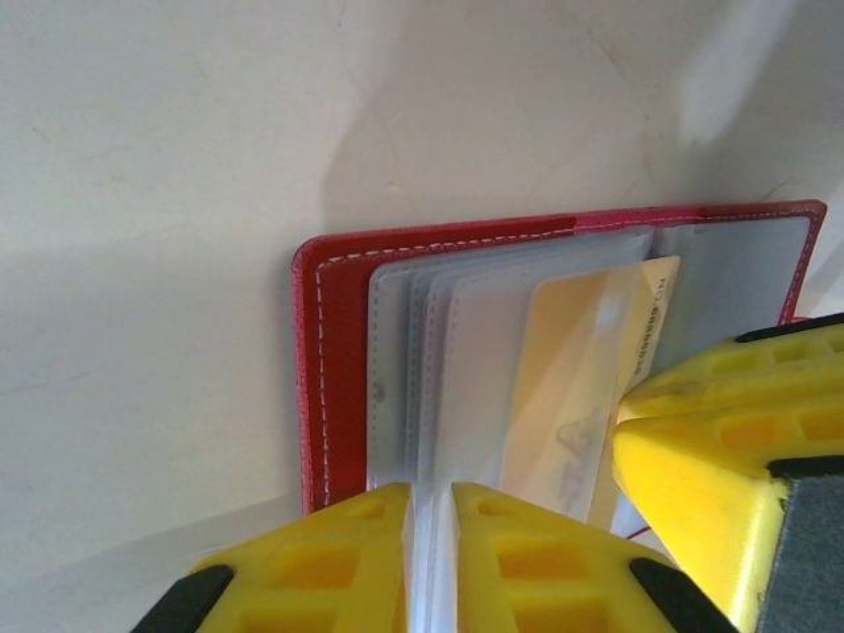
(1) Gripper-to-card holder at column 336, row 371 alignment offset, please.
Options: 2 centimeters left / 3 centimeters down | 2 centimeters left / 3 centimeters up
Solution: 2 centimeters left / 3 centimeters up
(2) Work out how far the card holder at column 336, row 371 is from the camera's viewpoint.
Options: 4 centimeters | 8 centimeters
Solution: 8 centimeters
